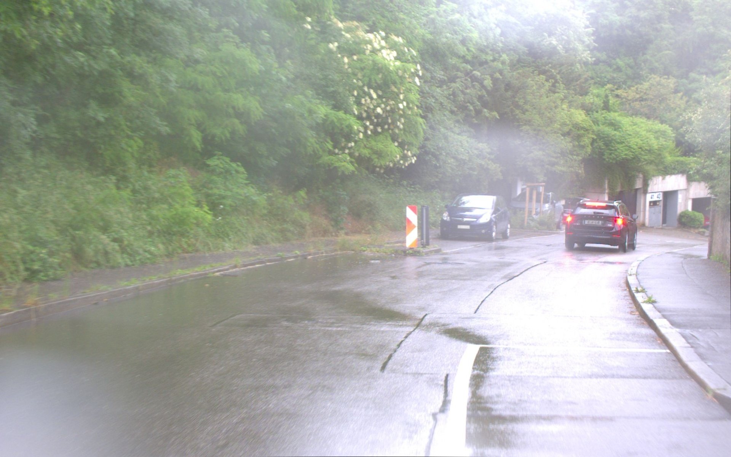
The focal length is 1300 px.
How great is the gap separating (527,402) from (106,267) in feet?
41.1

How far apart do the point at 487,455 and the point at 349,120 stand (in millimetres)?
25564

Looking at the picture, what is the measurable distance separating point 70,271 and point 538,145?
37.5 m

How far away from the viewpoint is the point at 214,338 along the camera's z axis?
527 inches

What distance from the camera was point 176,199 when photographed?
2575cm

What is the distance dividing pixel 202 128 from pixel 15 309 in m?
14.3

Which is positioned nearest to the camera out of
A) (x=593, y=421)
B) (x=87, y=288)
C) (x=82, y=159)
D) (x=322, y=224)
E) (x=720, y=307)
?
(x=593, y=421)

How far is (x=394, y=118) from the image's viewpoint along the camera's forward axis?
3611 centimetres

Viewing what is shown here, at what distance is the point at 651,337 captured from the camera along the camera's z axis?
45.1 feet

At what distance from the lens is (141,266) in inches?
860

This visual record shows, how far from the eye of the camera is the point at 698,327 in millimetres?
13954

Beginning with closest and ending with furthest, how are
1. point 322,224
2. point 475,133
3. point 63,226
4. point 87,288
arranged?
1. point 87,288
2. point 63,226
3. point 322,224
4. point 475,133

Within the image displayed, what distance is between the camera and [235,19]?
31.8 metres

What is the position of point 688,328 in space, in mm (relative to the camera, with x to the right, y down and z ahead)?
(3460, 1111, 13881)

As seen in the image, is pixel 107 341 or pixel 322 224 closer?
pixel 107 341

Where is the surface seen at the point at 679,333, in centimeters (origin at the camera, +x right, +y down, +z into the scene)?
(330, 113, 1363)

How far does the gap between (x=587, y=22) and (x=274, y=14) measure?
4398 cm

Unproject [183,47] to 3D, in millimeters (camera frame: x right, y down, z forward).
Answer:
(-3614, -3524, 26205)

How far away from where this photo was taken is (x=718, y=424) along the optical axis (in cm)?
889

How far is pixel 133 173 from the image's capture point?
25.0 m

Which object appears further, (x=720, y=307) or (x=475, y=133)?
(x=475, y=133)

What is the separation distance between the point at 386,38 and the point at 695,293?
19.4 metres

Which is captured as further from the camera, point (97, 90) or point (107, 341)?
point (97, 90)
